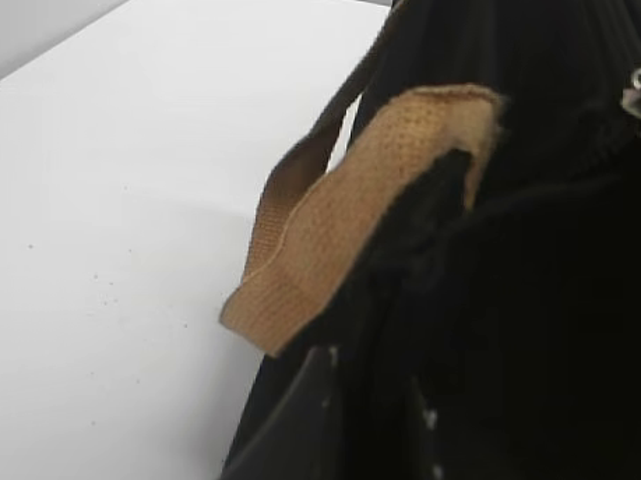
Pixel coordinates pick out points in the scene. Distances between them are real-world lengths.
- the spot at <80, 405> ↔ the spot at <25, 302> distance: 5.5 cm
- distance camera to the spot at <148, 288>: 27.8 cm
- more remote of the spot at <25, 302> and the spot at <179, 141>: the spot at <179, 141>
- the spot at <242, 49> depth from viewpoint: 47.3 cm
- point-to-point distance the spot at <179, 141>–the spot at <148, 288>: 11.7 cm
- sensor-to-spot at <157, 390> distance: 24.0 cm
